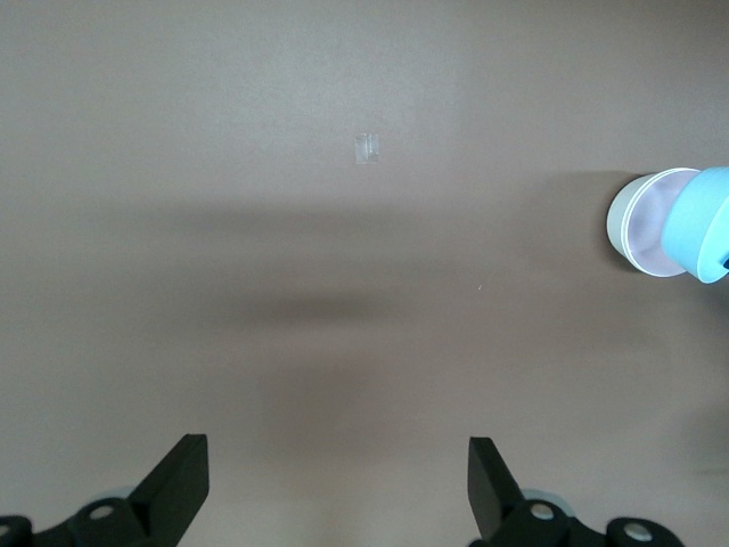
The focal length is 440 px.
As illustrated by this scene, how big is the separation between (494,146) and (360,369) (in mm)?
300

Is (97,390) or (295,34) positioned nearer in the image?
(295,34)

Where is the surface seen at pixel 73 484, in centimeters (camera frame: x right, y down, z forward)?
(-36.1, 25.3, 53.6)

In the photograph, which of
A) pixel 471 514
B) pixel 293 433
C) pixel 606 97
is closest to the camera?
pixel 606 97

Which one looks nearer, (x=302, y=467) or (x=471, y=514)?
(x=302, y=467)

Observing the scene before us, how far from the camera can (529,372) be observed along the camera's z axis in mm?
566

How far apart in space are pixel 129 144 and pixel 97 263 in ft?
0.431

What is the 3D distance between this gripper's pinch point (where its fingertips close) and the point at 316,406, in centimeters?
39.5

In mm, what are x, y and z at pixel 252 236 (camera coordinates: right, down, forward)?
(-125, -45, 476)

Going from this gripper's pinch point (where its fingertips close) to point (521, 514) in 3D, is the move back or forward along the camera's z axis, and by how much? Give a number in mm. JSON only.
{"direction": "back", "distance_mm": 59}

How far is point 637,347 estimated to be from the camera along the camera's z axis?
57.6cm

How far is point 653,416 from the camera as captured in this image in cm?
61.2

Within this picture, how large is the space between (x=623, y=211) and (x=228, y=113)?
43.4 centimetres

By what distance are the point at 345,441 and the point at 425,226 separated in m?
0.290

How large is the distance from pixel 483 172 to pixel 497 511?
16.59 inches

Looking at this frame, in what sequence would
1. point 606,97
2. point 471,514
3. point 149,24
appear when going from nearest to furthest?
point 149,24 < point 606,97 < point 471,514

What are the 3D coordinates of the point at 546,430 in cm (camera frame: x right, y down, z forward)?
(24.2, 20.6, 59.6)

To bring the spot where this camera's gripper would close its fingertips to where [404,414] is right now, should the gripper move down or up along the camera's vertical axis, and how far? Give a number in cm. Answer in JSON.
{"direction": "down", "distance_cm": 11.0}

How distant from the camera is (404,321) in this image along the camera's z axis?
526mm

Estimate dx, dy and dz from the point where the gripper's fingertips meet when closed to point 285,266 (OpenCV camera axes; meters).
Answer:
(-0.081, -0.076, 0.325)

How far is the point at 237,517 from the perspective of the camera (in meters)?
0.578

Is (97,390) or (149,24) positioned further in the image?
(97,390)

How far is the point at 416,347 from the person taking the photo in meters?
0.537

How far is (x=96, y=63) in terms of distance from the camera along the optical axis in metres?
0.412

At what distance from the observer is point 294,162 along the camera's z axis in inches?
18.09

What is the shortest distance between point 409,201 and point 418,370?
0.686 feet

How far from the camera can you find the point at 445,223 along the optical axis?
498 mm
